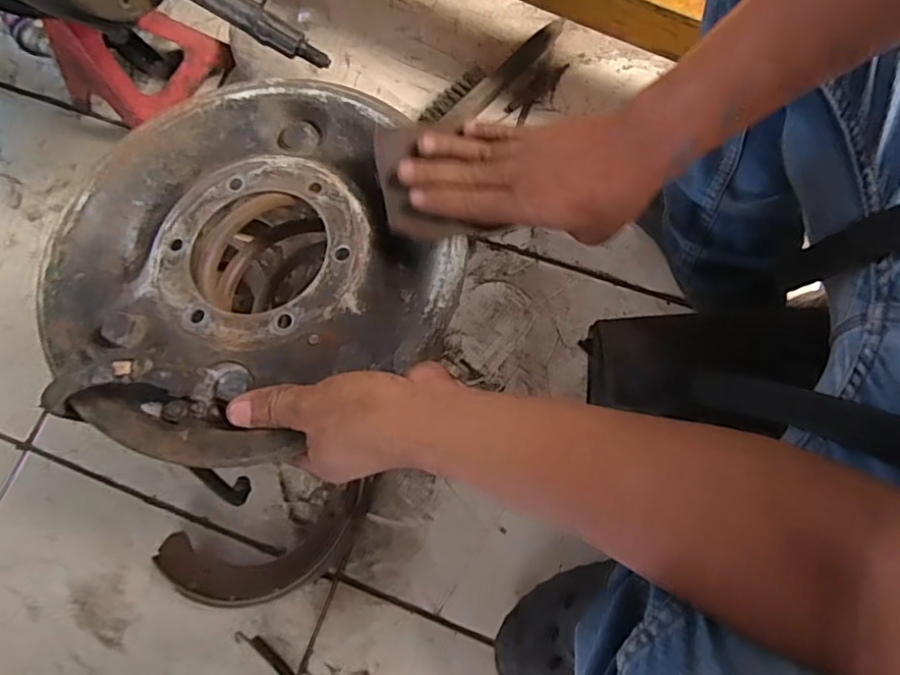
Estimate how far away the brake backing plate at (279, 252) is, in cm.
38.2
